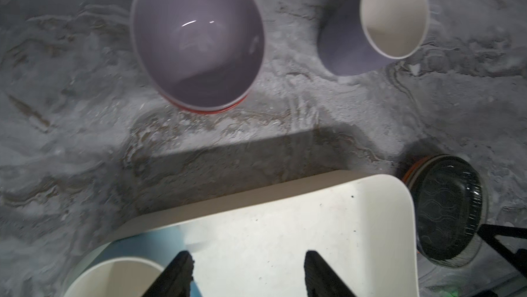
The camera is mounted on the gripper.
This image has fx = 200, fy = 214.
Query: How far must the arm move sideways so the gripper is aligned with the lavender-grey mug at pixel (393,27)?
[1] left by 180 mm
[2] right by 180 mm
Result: [2] right by 180 mm
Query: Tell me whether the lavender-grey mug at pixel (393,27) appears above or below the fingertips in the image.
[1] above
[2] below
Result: [1] above
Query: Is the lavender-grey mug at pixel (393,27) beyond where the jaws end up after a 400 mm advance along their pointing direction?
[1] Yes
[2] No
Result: [2] No
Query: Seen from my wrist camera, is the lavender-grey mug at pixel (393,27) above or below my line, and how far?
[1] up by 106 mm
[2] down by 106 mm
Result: [1] up by 106 mm
